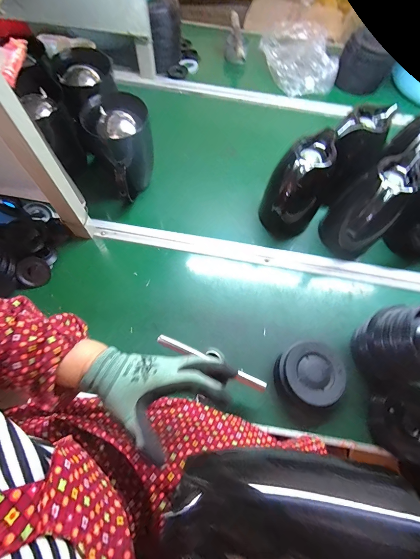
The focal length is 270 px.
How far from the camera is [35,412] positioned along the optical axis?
39.2cm

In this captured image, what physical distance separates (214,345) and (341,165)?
0.48 meters

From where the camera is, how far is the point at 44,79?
600mm

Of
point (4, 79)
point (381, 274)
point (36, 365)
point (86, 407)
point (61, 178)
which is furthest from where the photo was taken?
point (381, 274)

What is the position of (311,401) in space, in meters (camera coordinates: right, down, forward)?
(0.176, 0.212, 0.477)

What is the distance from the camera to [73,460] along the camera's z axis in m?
0.25

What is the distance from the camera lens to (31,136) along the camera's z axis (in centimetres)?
41.6

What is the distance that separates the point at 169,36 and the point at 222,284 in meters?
0.77

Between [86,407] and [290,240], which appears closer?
[86,407]

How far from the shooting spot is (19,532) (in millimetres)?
178

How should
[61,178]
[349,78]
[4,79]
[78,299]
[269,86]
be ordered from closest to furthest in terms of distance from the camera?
[4,79]
[61,178]
[78,299]
[349,78]
[269,86]

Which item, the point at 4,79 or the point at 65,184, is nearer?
the point at 4,79

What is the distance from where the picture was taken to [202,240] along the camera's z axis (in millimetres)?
646

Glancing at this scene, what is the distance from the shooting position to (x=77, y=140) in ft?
2.07

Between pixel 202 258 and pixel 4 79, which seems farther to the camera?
pixel 202 258

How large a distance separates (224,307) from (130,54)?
0.90 metres

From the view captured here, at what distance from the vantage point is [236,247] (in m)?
0.64

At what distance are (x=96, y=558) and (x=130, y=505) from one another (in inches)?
5.77

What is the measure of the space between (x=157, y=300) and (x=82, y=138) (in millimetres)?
419

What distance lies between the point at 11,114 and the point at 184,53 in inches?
29.63

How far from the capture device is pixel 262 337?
55.8 centimetres

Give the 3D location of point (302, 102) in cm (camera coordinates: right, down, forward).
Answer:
(28.6, -54.8, 85.0)

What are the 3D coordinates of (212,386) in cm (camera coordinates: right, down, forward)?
(0.3, 12.5, 32.1)
